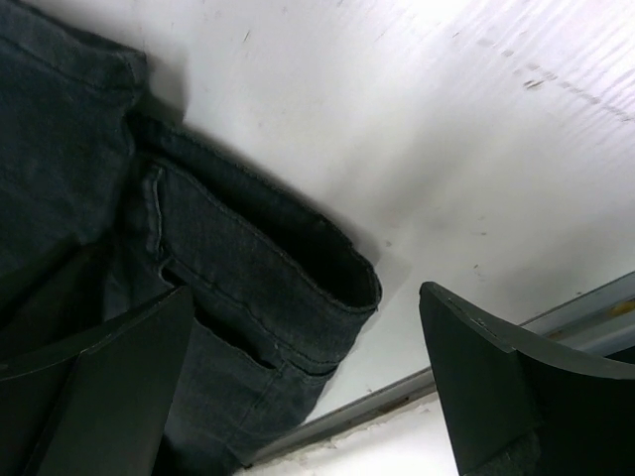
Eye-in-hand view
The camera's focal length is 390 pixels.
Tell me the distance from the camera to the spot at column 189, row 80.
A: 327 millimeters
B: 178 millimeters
B: 178 millimeters
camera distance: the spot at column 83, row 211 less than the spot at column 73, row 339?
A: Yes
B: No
B: No
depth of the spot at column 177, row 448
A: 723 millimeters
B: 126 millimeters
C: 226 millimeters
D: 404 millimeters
D: 404 millimeters
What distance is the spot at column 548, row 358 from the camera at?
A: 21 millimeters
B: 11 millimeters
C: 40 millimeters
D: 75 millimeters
D: 75 millimeters
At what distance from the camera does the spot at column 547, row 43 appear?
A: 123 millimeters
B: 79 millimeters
A: 123 millimeters
